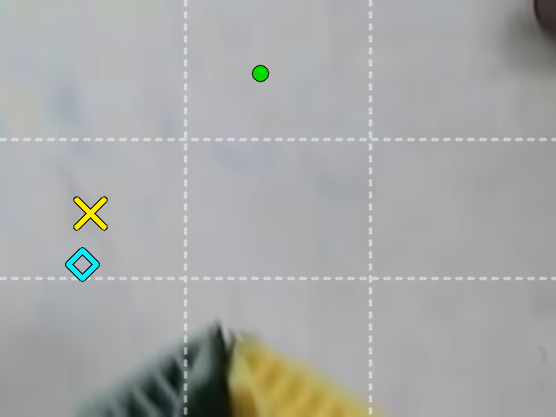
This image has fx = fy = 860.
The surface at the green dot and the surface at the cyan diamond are 6.2 cm apart.
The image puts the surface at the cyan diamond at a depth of 19.2 cm.
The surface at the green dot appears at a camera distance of 20.8 cm.
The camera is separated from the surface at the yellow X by 19.6 cm.
